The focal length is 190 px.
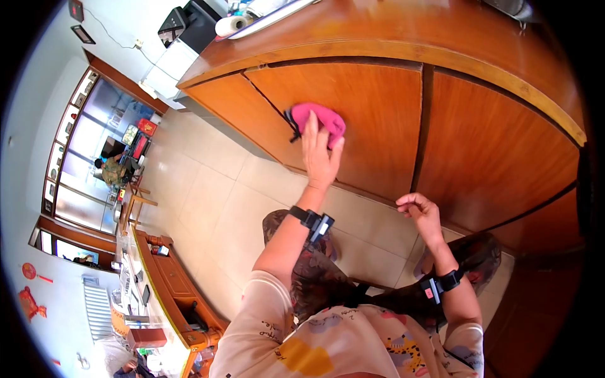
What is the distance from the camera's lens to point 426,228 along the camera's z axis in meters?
0.301

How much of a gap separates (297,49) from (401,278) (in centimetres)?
88.7

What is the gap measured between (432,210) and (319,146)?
0.258 meters

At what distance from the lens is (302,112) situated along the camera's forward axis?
357 millimetres

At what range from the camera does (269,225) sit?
0.533m

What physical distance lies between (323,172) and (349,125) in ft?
0.360

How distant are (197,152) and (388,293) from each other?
6.531 ft

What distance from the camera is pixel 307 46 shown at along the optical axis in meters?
0.196

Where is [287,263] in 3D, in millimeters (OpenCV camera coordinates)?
(-20, 148, 375)

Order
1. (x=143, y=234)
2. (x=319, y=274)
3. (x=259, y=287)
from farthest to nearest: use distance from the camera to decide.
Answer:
1. (x=143, y=234)
2. (x=319, y=274)
3. (x=259, y=287)

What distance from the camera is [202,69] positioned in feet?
1.531

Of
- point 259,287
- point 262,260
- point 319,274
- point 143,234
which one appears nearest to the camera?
point 259,287

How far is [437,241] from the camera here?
28.6cm

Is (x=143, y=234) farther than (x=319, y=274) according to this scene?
Yes

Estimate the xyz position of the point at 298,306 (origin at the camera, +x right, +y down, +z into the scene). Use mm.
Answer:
(5, 320, 472)

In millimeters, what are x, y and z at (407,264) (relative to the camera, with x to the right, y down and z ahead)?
(485, 324, 711)

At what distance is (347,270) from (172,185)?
206.5cm

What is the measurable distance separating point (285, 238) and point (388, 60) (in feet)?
1.157

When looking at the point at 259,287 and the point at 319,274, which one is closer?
the point at 259,287

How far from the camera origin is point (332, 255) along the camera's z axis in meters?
0.826

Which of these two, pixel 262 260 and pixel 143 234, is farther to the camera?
pixel 143 234

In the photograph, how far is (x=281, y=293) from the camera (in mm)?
315

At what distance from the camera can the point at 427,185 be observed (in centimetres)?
42.1
